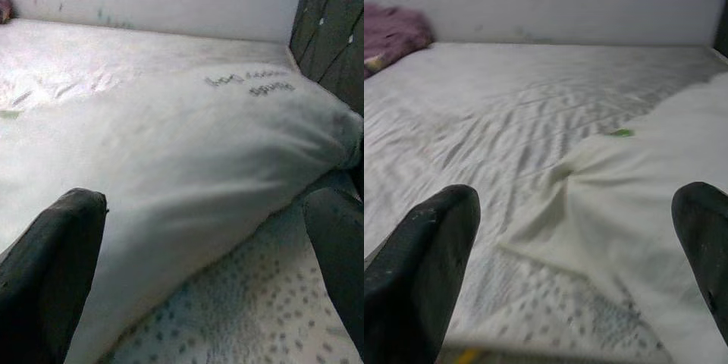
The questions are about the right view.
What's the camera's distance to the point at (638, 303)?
30.9 cm
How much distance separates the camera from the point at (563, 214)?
38.2 cm
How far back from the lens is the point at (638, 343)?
30.1 cm
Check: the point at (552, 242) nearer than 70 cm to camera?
Yes
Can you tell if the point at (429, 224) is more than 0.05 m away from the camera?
Yes
